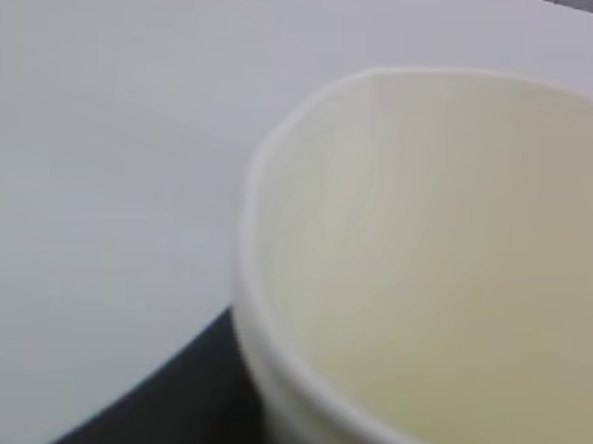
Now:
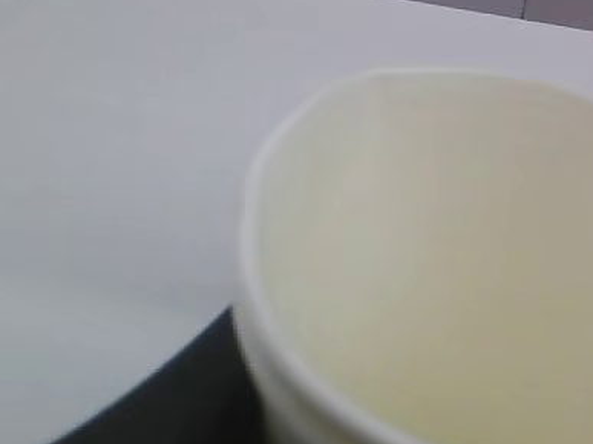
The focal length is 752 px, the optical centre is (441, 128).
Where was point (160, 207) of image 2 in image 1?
[186, 143]
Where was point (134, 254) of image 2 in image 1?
[158, 184]
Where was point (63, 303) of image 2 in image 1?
[87, 221]
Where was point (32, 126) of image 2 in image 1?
[70, 54]
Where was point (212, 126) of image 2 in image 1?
[242, 73]
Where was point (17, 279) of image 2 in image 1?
[45, 194]
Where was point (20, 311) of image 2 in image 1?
[45, 223]
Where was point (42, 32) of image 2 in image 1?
out of view
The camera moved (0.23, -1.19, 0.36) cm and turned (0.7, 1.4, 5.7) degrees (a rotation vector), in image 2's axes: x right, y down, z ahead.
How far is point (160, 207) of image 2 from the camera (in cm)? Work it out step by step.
Match in image 1: (186, 143)
Lens distortion: small
Corrected for the turn = (186, 143) rotated by (-0.7, -1.4, -5.7) degrees = (168, 179)
Disparity in y = 179 - 207 = -28 px
Pixels from centre = 179 - 128 = 51 px
Depth = (focal length · move down - pixels from centre · move ahead) / disparity = (752 · (-1.19) - 51 · 0.36) / (-28) = (-894.88 - 18.36) / (-28) = -913.24 / (-28) = 32.6 cm
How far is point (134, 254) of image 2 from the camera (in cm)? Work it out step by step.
Match in image 1: (158, 184)
Lens distortion: small
Corrected for the turn = (158, 184) rotated by (-0.7, -1.4, -5.7) degrees = (144, 223)
Disparity in y = 223 - 254 = -31 px
Pixels from centre = 223 - 128 = 95 px
Depth = (focal length · move down - pixels from centre · move ahead) / disparity = (752 · (-1.19) - 95 · 0.36) / (-31) = (-894.88 - 34.2) / (-31) = -929.08 / (-31) = 30.0 cm
